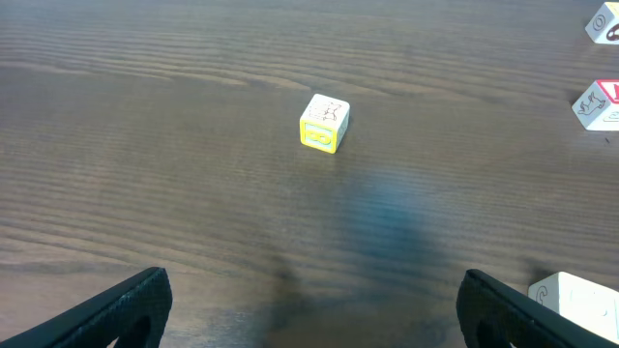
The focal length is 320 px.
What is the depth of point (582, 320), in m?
0.154
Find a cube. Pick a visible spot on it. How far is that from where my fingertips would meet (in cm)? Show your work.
Where the fingertips would meet: at (308, 285), depth ≈ 9.5 cm
Cube: at (327, 110), depth ≈ 24.0 cm
Forward = object depth − fingertip depth = 24.0 − 9.5 = 14.5 cm
Right of the fingertips ≈ 1.3 cm
Down from the fingertips ≈ -8.2 cm
Distance = √(forward² + right² + down²) = √(14.5² + 1.3² + (-8.2)²) = 16.7 cm
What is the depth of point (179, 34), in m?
0.355
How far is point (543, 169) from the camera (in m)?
0.244
